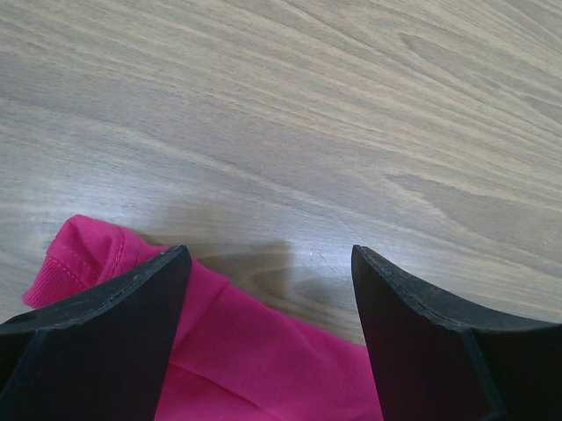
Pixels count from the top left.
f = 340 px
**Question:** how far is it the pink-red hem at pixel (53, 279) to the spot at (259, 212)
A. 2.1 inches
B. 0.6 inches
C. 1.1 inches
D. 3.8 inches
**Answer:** D

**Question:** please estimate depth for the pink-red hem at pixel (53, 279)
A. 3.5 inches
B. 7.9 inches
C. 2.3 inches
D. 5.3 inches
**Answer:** D

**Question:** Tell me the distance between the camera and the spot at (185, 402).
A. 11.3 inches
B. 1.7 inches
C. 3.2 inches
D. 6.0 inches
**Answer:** D

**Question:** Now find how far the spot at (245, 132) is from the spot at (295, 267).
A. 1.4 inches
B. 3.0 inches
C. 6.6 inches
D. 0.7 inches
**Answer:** B

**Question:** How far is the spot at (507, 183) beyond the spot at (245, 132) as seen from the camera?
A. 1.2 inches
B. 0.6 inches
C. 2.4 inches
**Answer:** C

